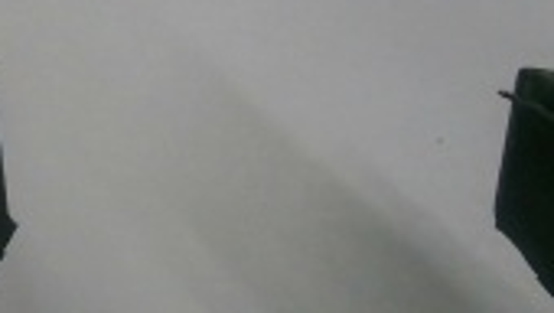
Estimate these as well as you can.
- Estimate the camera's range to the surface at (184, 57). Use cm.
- About 16.0 centimeters from the camera.
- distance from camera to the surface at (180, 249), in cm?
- Roughly 14.1 centimeters from the viewpoint.
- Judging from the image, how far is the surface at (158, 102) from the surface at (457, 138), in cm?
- Roughly 6.3 centimeters.
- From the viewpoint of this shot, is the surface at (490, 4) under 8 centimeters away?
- no
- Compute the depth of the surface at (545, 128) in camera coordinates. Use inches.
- It's 3.6 inches away.
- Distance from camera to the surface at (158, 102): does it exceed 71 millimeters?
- yes
